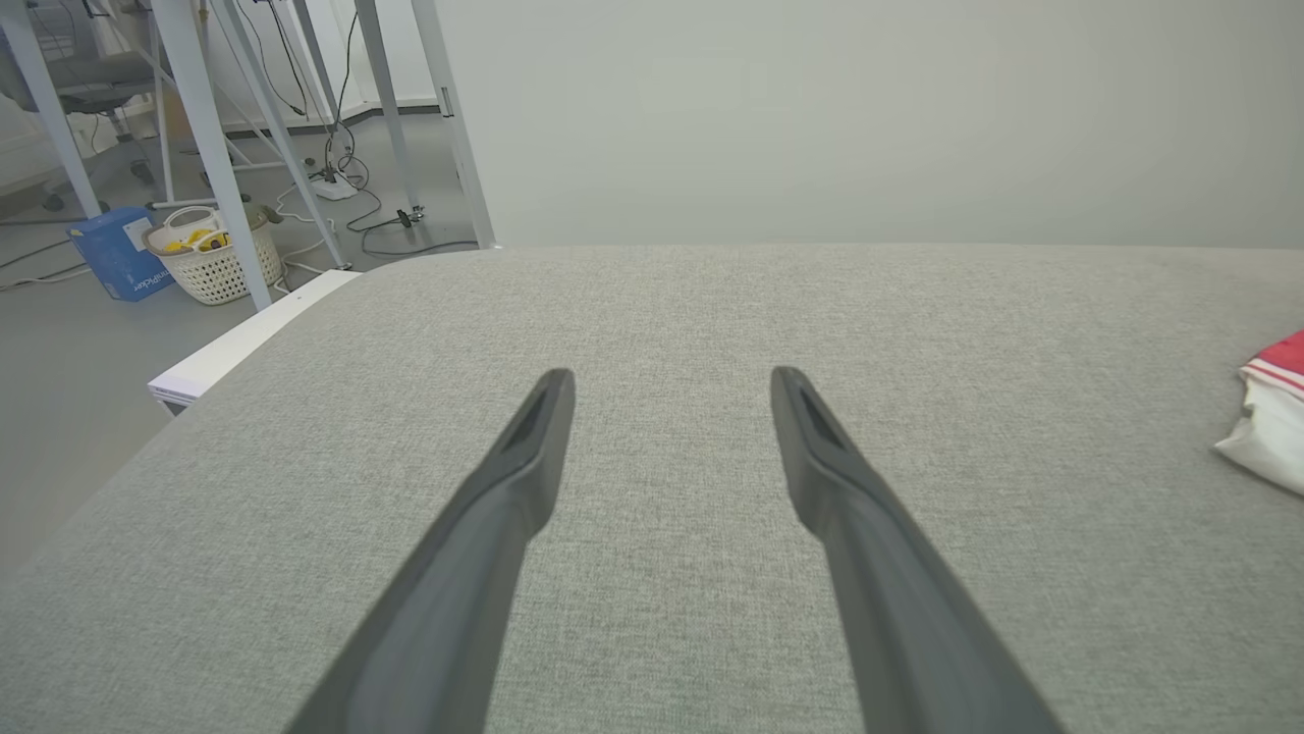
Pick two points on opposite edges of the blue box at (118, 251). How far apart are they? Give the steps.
True size ≈ 21.8 cm
Opposite edges: (104, 213), (137, 301)
Size in the image = √((137 - 104)² + (301 - 213)²) = 94 px
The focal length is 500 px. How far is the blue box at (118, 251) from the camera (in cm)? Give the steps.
Distance = focal length · true size / size in the image = 500 · 21.8 / 94 = 116.0 cm
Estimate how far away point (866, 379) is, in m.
0.26
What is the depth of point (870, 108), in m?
0.54
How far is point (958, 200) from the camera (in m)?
0.58
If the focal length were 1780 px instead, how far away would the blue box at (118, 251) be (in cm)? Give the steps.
Distance = focal length · true size / size in the image = 1780 · 21.8 / 94 = 412.8 cm
